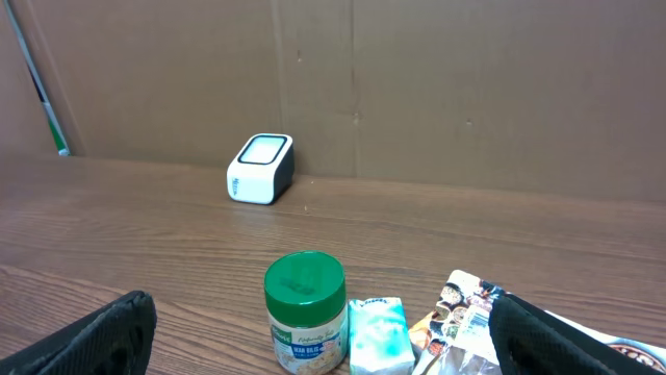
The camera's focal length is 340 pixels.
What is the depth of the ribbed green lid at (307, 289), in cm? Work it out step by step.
Physical size: about 6.0 cm
Opposite edges: (266, 293), (344, 286)
Size in the image = sqrt((344 - 266)^2 + (293 - 286)^2) = 78 px
Distance from the camera = focal length * physical size / size in the image = 340 * 6.0 / 78 = 26.2 cm
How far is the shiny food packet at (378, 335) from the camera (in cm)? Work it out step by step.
Physical size: about 4.8 cm
Opposite edges: (350, 336), (408, 335)
Size in the image = sqrt((408 - 350)^2 + (336 - 335)^2) = 58 px
Distance from the camera = focal length * physical size / size in the image = 340 * 4.8 / 58 = 28.1 cm
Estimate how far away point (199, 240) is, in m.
0.484
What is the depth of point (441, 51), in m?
0.530
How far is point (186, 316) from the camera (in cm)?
34.9
